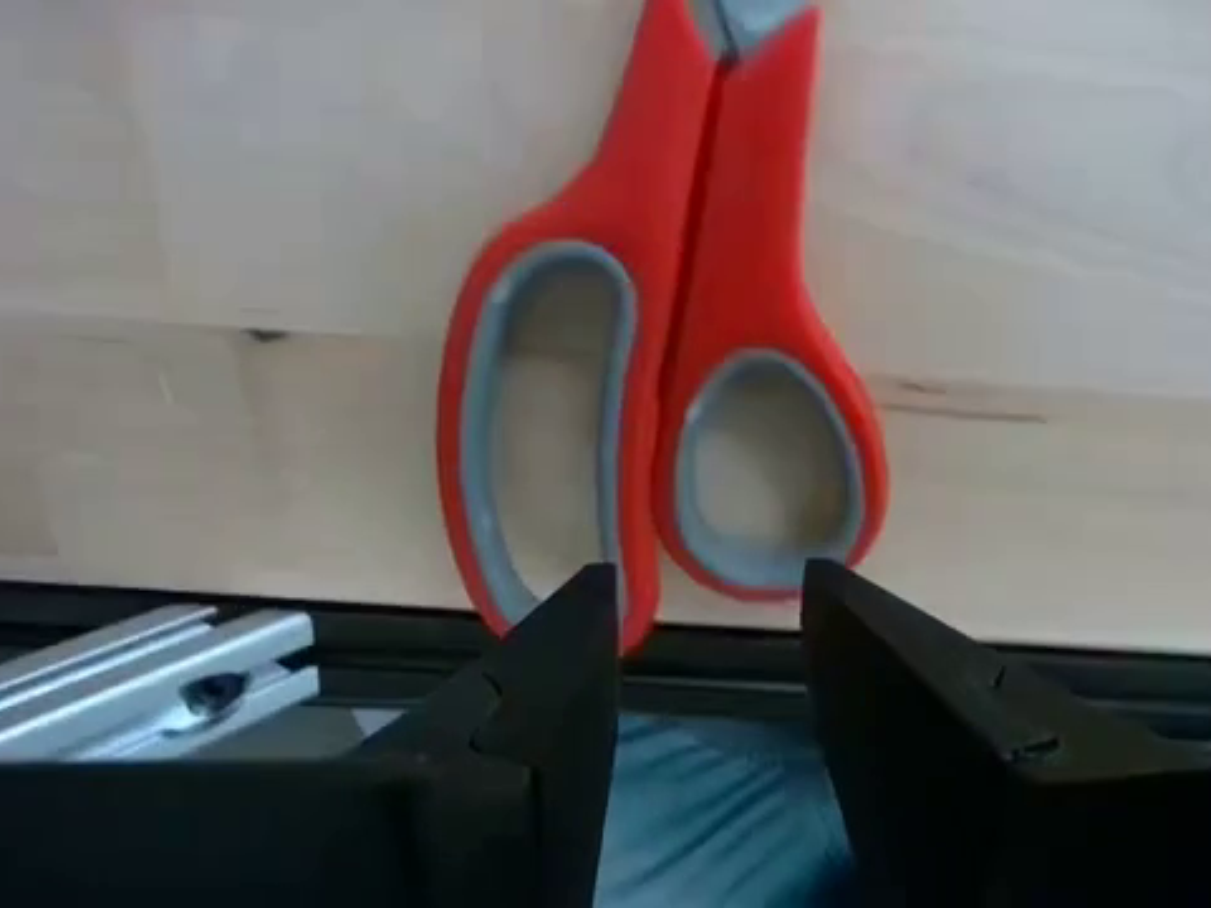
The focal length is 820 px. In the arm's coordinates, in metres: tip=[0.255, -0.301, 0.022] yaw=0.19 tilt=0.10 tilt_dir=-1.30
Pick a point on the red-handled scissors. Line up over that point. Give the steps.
Red-handled scissors: at (657, 379)
Where the gripper would land: (705, 474)
Error right in the image ≈ -0.008 m
Error up in the image ≈ 0.020 m
Image right, in the arm's axes = (cos(yaw), sin(yaw)) = (cos(0.19), sin(0.19)) = (0.982, 0.189)
Image up, in the arm's axes = (-sin(yaw), cos(yaw)) = (-0.189, 0.982)
Move = error right · image right + error up · image up = -0.008 · (0.982, 0.189) + 0.020 · (-0.189, 0.982) = (-0.012, 0.018) m
New position = tip + move = (0.255, -0.301) + (-0.012, 0.018) = (0.243, -0.283) m
Length of the move = √((-0.012)² + 0.018²) = 0.022 m
Lined up before the move (within 0.02 m)? 0.022 ≥ 0.02, so no
